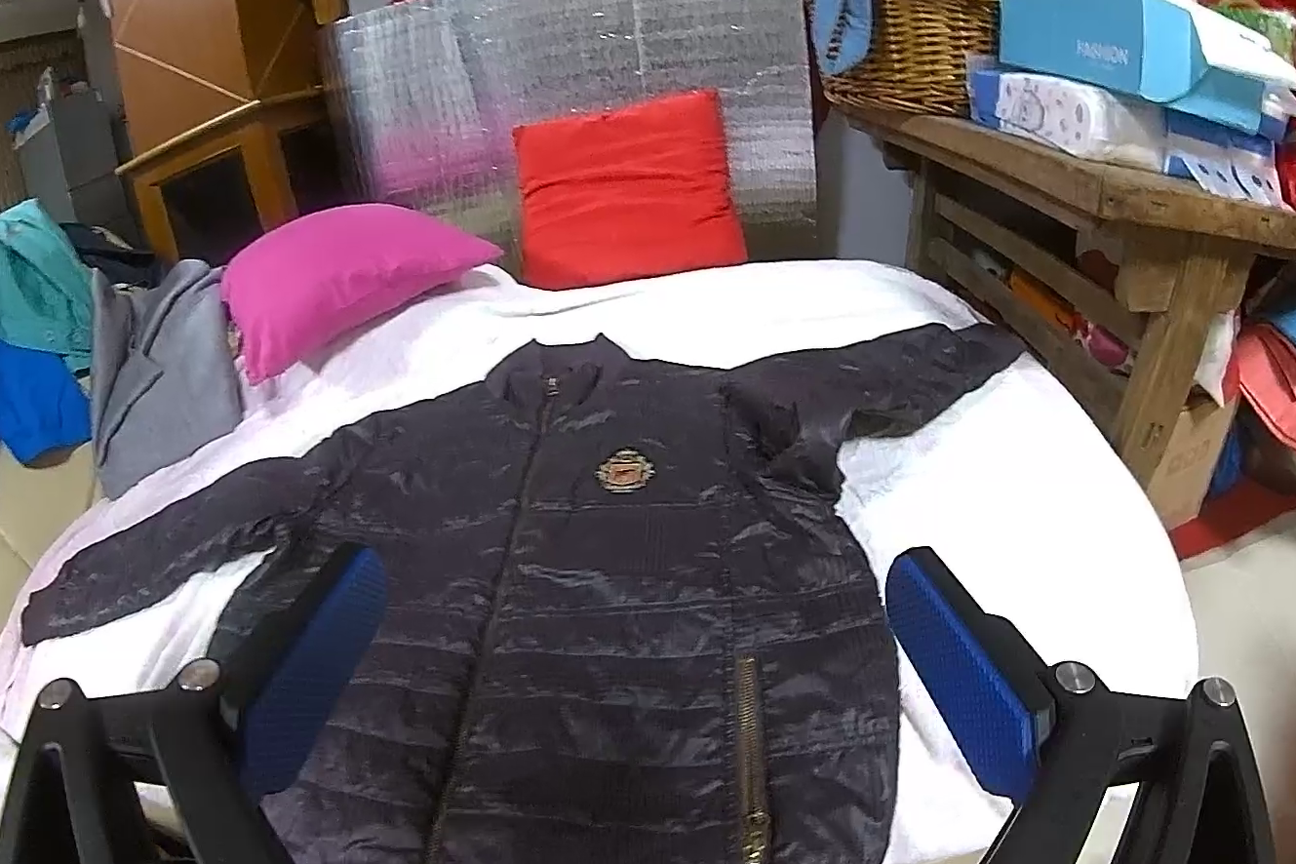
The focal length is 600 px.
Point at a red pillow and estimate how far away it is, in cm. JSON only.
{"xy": [622, 192], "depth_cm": 105.4}
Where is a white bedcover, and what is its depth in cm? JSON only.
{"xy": [1012, 487], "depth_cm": 43.7}
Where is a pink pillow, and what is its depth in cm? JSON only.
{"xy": [330, 271], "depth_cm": 73.7}
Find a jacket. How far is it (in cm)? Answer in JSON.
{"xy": [162, 376], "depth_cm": 72.0}
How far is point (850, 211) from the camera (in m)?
1.23
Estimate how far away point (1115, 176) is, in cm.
38.1
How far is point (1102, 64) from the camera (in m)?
0.40
